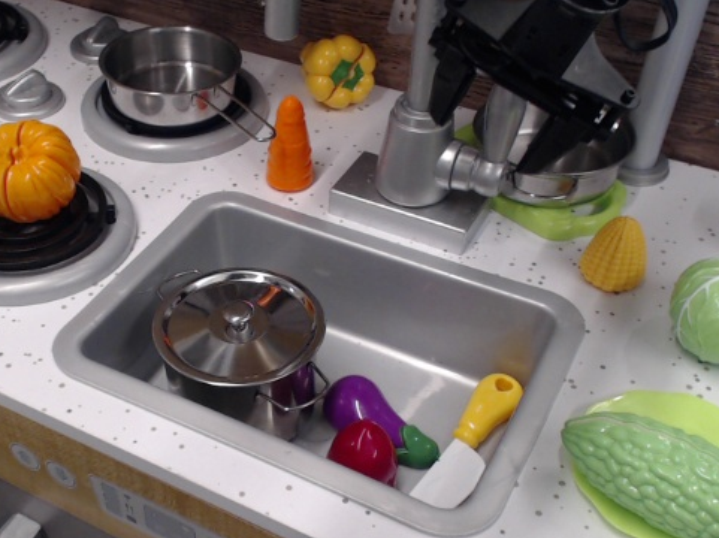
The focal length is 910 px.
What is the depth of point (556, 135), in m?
0.457
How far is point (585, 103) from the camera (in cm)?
44.3
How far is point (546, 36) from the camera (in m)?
0.416
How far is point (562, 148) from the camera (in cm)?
46.2
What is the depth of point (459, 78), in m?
0.461
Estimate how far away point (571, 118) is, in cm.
44.4
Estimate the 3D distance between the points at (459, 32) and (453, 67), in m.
0.017
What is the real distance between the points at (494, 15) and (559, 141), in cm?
7.0
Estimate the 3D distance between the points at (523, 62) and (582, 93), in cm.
3.6
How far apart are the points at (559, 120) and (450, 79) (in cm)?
5.9
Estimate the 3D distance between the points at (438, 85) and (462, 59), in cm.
2.4
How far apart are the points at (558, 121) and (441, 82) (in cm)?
6.3
